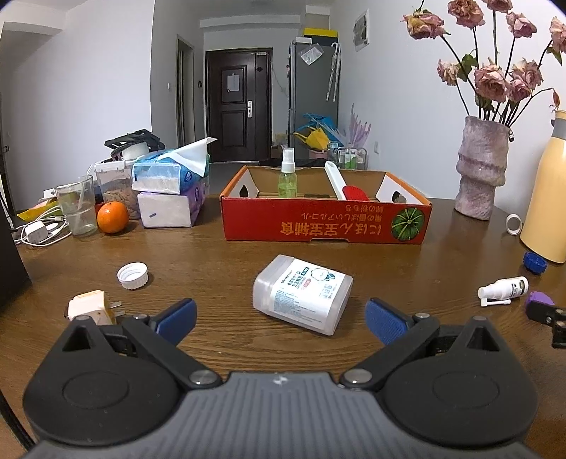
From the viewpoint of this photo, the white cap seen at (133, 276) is 0.29 m away.
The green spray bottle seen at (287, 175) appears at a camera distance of 0.43 m.
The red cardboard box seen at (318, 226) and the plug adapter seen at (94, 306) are 0.31 m apart.
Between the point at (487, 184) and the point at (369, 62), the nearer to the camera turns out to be the point at (487, 184).
